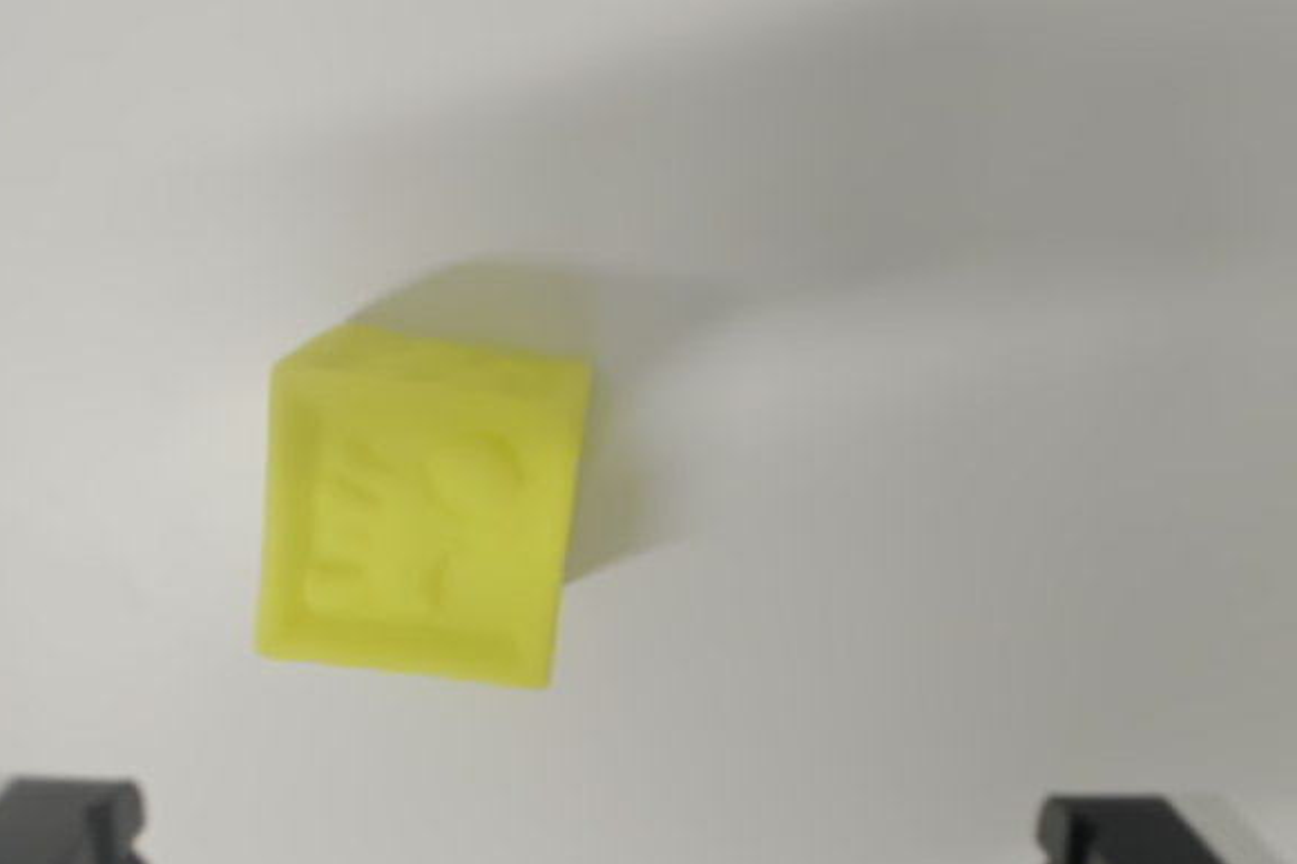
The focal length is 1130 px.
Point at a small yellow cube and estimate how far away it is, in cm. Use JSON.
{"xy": [420, 454], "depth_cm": 20.4}
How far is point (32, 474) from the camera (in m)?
0.255
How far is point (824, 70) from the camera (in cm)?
23.0
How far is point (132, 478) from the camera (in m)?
0.255
